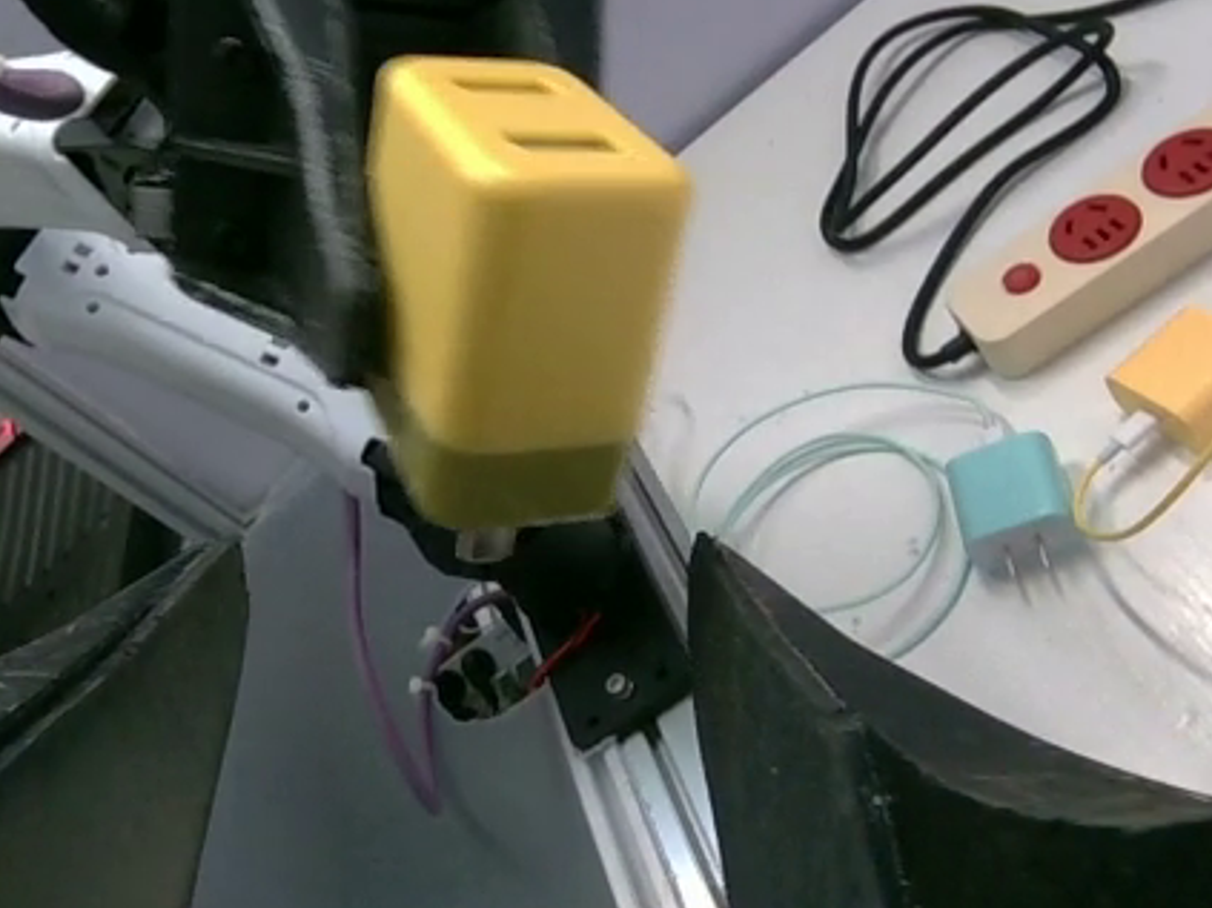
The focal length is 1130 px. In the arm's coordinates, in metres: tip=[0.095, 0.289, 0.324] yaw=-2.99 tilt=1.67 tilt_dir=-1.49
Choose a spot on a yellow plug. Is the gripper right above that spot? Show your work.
Yellow plug: at (525, 207)
Where the gripper would land: below the image
Error right in the image ≈ 0.041 m
Error up in the image ≈ -0.001 m
Image right, in the arm's axes = (cos(yaw), sin(yaw)) = (cos(-2.99), sin(-2.99)) = (-0.989, -0.151)
Image up, in the arm's axes = (-sin(yaw), cos(yaw)) = (0.151, -0.989)
Move = error right * image right + error up * image up = 0.041 * (-0.989, -0.151) + (-0.001) * (0.151, -0.989) = (-0.041, -0.005) m
New position = tip + move = (0.095, 0.289) + (-0.041, -0.005) = (0.054, 0.284) m
Length of the move = sqrt((-0.041)^2 + (-0.005)^2) = 0.041 m
Lined up (within 0.02 m)? 0.041 >= 0.02, so no
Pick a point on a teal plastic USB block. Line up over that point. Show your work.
Teal plastic USB block: at (1010, 491)
Where the gripper would land: below the image
Error right in the image ≈ 0.031 m
Error up in the image ≈ 0.211 m
Image right, in the arm's axes = (cos(yaw), sin(yaw)) = (cos(-2.99), sin(-2.99)) = (-0.989, -0.151)
Image up, in the arm's axes = (-sin(yaw), cos(yaw)) = (0.151, -0.989)
Move = error right * image right + error up * image up = 0.031 * (-0.989, -0.151) + 0.211 * (0.151, -0.989) = (0.001, -0.213) m
New position = tip + move = (0.095, 0.289) + (0.001, -0.213) = (0.096, 0.076) m
Length of the move = sqrt(0.001^2 + (-0.213)^2) = 0.213 m
Lined up to begin with (within 0.02 m)? 0.213 >= 0.02, so no
